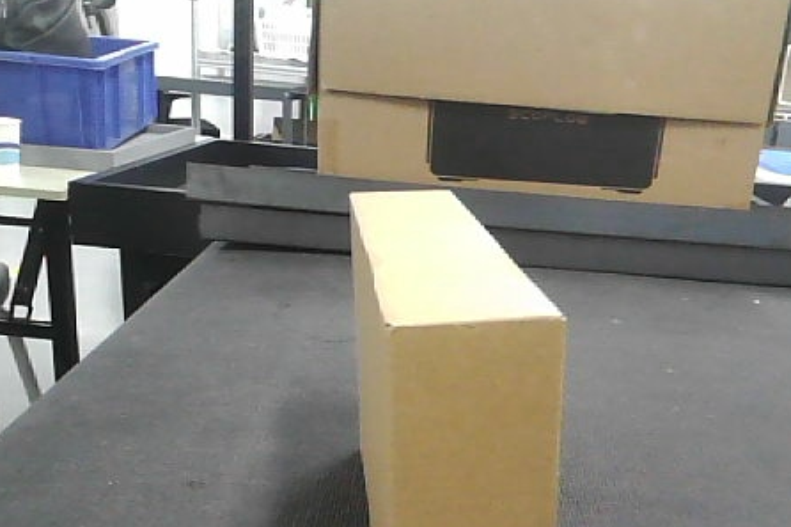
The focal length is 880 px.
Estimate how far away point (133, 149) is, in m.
1.59
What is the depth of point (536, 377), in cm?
25.7
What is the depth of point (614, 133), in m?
0.94
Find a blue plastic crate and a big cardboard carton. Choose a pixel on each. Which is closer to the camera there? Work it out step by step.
Blue plastic crate: pixel (31, 89), depth ≈ 150.2 cm
Big cardboard carton: pixel (543, 89), depth ≈ 91.3 cm
Compare the depths: 91.3 < 150.2
Closer to the camera: big cardboard carton
